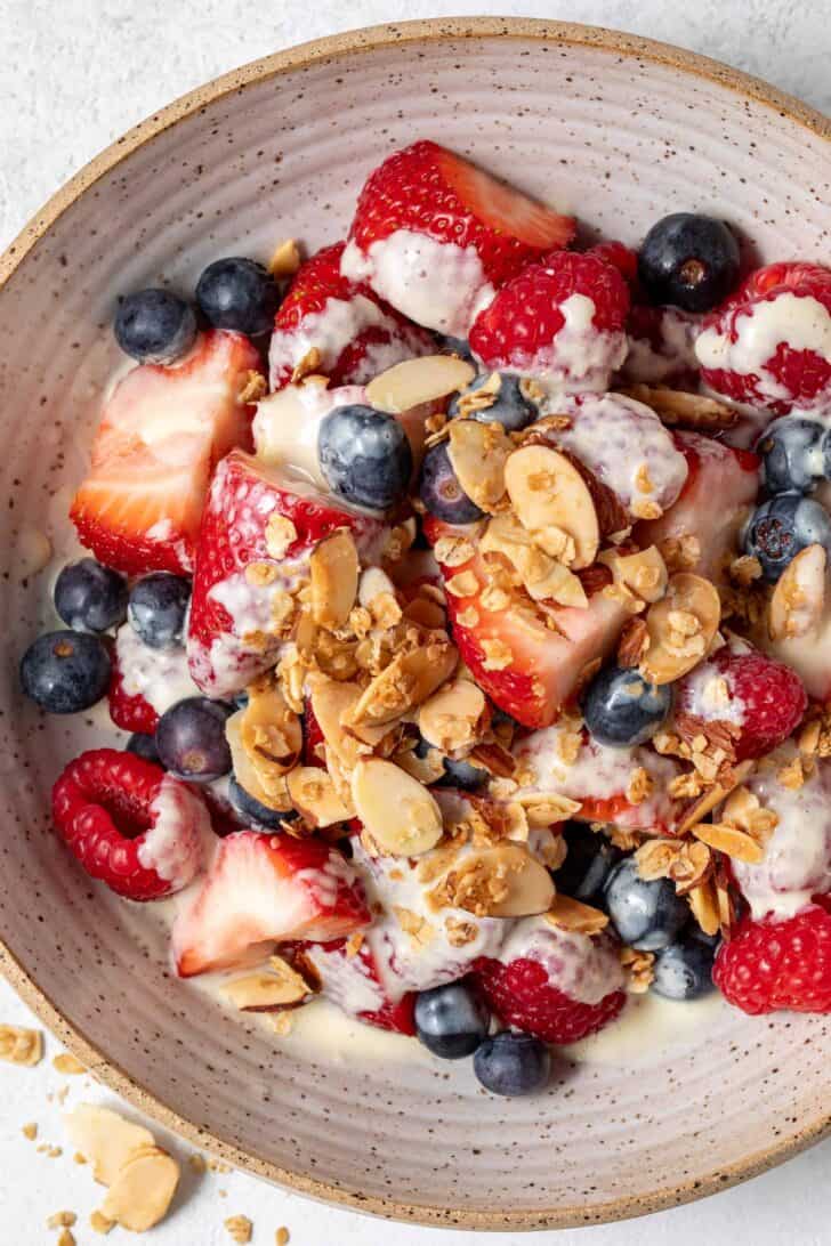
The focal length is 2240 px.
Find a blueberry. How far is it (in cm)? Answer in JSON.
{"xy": [365, 456], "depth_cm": 31.1}
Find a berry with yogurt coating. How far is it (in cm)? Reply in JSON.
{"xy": [444, 237], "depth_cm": 31.9}
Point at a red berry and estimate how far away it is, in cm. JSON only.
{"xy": [131, 823], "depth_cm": 34.0}
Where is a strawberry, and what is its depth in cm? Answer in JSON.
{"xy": [244, 542], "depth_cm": 31.5}
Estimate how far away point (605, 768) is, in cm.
31.9
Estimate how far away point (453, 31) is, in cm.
31.8
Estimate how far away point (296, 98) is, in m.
0.33
